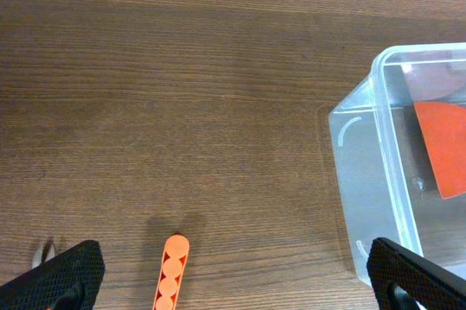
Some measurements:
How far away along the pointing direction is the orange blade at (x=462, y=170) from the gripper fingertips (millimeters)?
172 millimeters
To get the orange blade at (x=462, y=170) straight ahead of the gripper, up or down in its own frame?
down
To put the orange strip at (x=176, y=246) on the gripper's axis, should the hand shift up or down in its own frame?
down
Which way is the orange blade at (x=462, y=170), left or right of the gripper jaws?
right
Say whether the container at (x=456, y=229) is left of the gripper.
nope
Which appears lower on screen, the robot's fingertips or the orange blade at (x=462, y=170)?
the robot's fingertips
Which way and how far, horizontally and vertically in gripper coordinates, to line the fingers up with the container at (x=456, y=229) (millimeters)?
right: 215 millimeters, down: 113 millimeters
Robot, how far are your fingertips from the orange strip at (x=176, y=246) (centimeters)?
13.8 centimeters
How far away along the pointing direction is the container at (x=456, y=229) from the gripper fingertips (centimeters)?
14.3 centimeters
